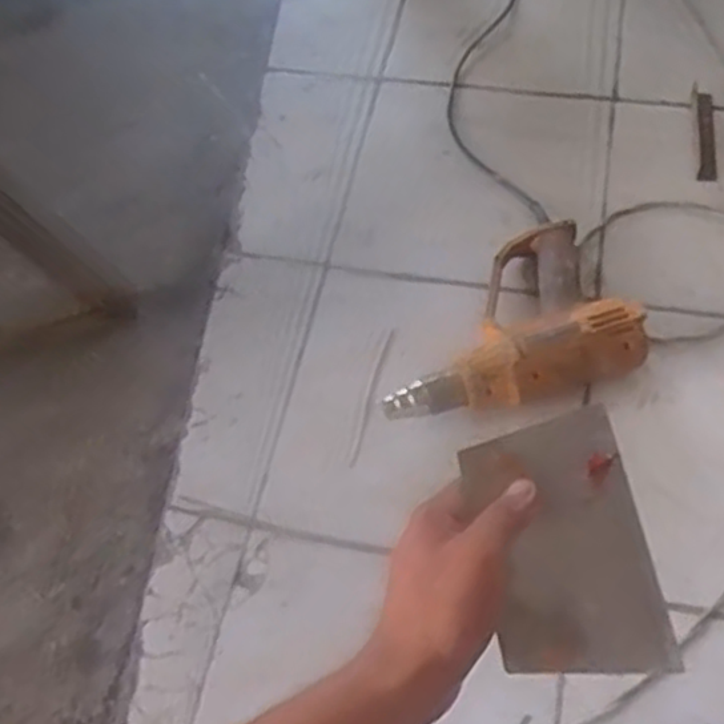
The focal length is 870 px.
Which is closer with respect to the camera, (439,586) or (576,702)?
(439,586)

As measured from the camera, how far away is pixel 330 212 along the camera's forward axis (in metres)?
1.049

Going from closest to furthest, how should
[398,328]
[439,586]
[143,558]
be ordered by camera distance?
[439,586], [143,558], [398,328]

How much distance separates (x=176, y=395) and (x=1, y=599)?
24.9cm

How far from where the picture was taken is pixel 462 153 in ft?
3.515

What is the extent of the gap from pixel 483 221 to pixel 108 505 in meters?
0.502

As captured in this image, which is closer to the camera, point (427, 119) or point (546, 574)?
point (546, 574)

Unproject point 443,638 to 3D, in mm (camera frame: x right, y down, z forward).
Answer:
(38, 127, 422)

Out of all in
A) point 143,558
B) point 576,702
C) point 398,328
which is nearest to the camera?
point 576,702

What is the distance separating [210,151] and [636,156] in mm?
547

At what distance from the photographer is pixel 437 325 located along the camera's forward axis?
3.077 ft

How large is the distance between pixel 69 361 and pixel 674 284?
662mm

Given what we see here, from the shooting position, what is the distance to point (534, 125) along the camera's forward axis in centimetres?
108.4

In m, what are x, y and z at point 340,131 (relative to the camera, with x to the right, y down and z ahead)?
(-0.029, -0.303, 1.118)

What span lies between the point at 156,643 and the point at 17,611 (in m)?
0.139

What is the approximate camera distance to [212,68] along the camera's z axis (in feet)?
4.008

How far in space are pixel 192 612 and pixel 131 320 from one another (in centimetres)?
33.3

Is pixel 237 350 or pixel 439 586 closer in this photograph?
pixel 439 586

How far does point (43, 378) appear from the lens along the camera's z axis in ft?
3.135

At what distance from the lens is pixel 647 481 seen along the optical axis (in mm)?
837

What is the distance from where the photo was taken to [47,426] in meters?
0.929

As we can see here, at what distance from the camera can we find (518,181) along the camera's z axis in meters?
1.036

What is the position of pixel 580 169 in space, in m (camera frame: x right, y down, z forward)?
(0.266, -0.234, 1.035)
